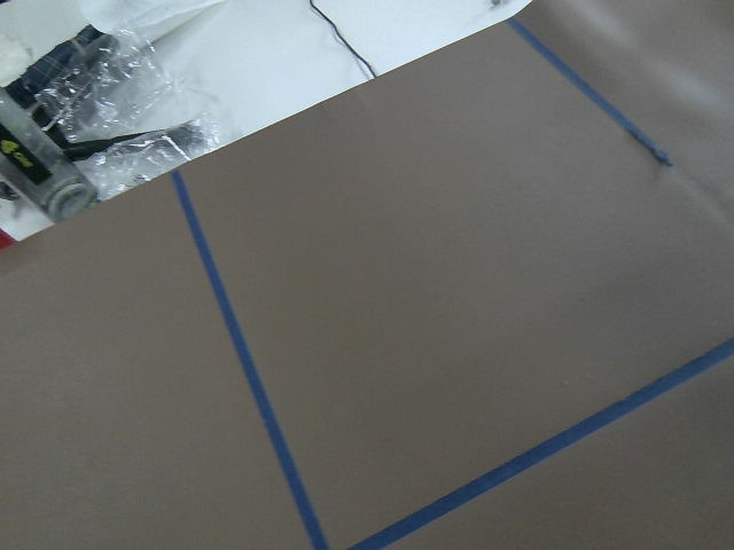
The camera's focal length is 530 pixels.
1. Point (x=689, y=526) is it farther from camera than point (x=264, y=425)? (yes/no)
No
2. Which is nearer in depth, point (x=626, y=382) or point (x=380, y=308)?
Point (x=626, y=382)
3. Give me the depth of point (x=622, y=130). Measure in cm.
Approx. 47.2 cm
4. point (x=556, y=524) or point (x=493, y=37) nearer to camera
Point (x=556, y=524)
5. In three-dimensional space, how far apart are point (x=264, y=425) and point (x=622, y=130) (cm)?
Approx. 39.9 cm
